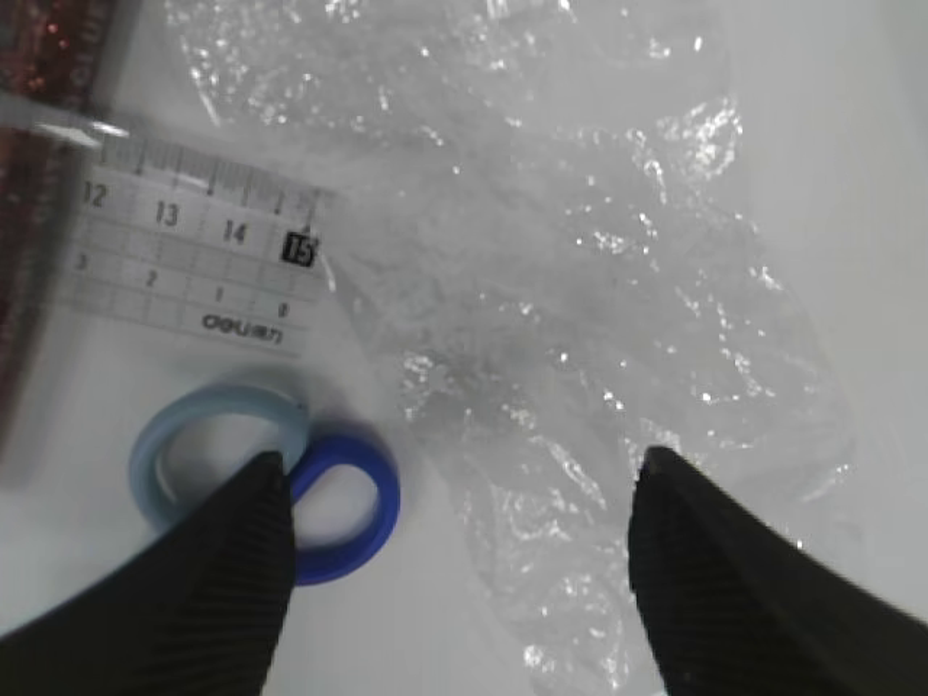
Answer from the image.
[request] What's the distance from the claw tips to the plastic sheet @ (558, 303)? Round it.
[reply] about 0.04 m
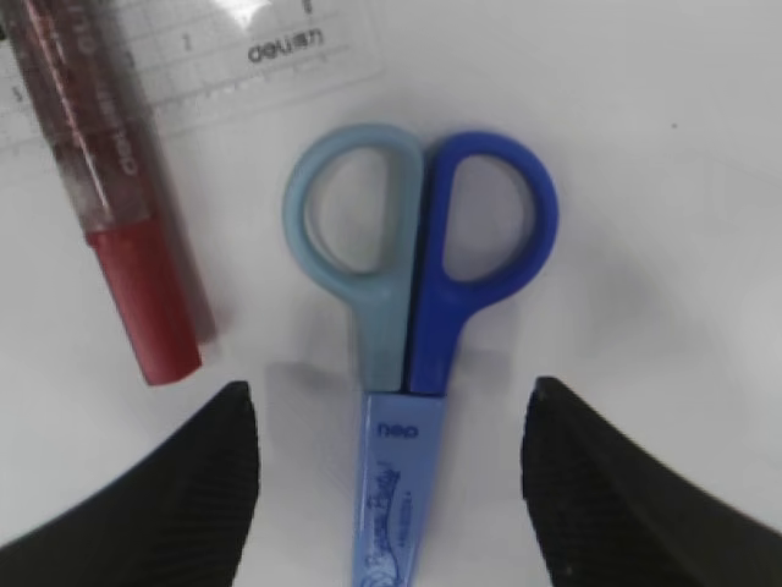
[request] What's the distance from the claw tips to the ruler @ (202, 61)? Round it.
[reply] about 0.07 m
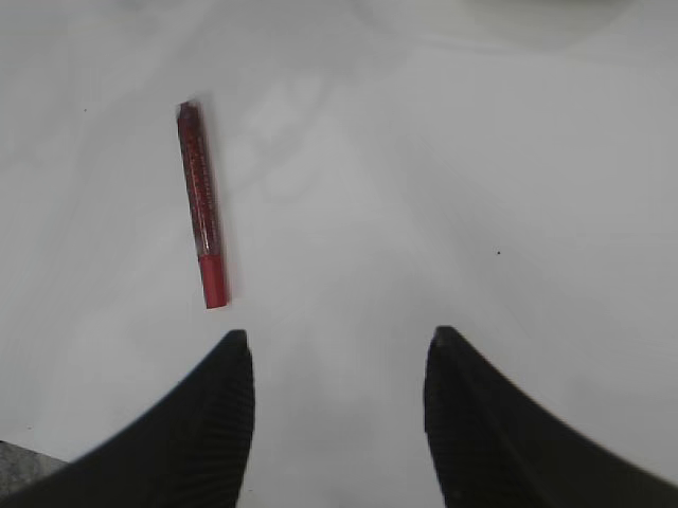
[request] What's the distance from the claw tips to the slim red glitter pen @ (189, 115)? Round it.
[reply] about 0.24 m
